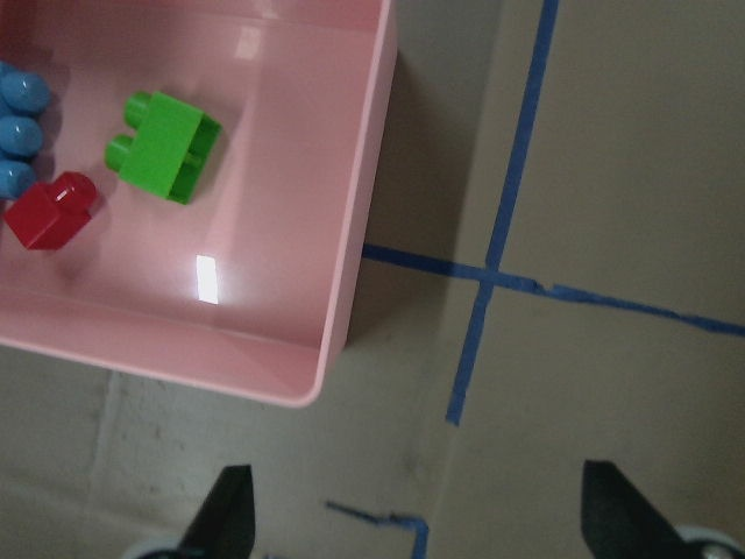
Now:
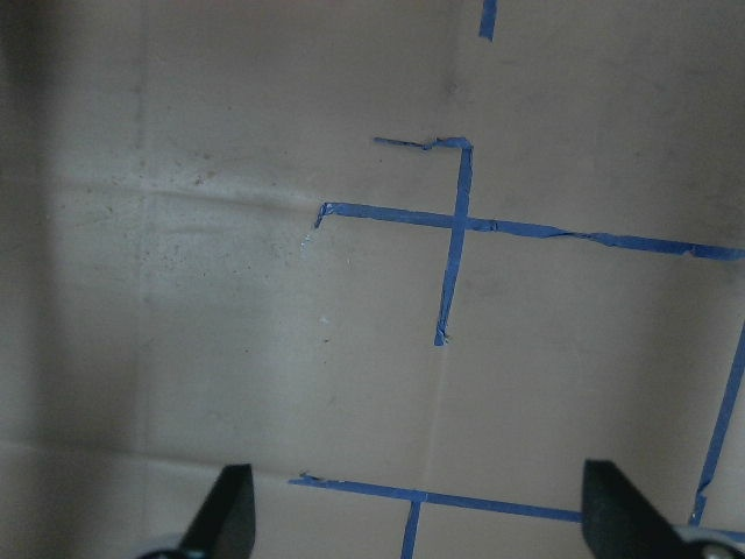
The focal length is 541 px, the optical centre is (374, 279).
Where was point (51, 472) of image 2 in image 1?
out of view
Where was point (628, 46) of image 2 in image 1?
[607, 456]
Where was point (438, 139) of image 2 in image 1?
[395, 517]
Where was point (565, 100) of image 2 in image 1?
[535, 501]
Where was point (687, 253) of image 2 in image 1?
out of view
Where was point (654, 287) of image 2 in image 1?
out of view
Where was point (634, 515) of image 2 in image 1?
on the gripper
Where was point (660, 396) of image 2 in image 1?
out of view
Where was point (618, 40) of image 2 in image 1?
[597, 449]
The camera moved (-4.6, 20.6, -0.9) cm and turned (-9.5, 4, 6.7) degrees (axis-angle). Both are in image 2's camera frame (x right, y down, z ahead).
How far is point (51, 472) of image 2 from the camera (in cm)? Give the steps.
Match in image 1: out of view, so can't triangulate
Depth ≈ 49.1 cm
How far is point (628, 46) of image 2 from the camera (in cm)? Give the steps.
Match in image 1: (607, 456)
Lens distortion: small
With the camera's turn undone = (607, 456) rotated by (9.5, -4, -6.7) degrees = (569, 334)
Parallax in y = 334 - 46 = 288 px
Pixels from centre = 334 - 279 = 55 px
Depth = (focal length × move down - pixels from centre × move ahead) / parallax = (541 × 20.6 - 55 × (-0.9)) / 288 = (11144.6 - (-49.5)) / 288 = 11194.1 / 288 = 38.9 cm
